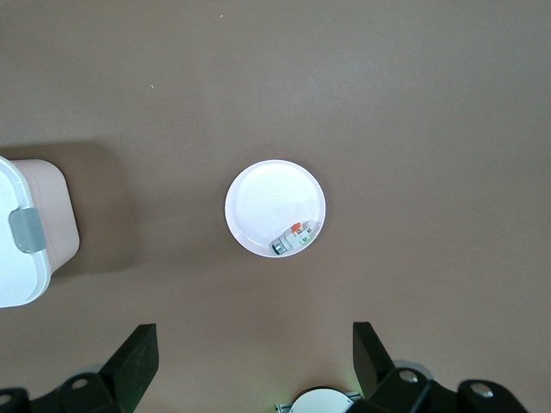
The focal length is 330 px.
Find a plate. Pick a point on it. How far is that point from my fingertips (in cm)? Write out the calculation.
Where the fingertips would meet: at (255, 329), depth ≈ 16.4 cm
Plate: at (274, 195), depth ≈ 62.0 cm
Ahead = object depth - fingertip depth = 62.0 - 16.4 = 45.6 cm
Right of the fingertips ≈ 0.5 cm
Down from the fingertips ≈ -8.2 cm
Distance = sqrt(ahead^2 + right^2 + down^2) = sqrt(45.6^2 + 0.5^2 + (-8.2)^2) = 46.3 cm
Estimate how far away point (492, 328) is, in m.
0.687
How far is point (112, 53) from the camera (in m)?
0.567
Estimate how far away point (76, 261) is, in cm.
65.5
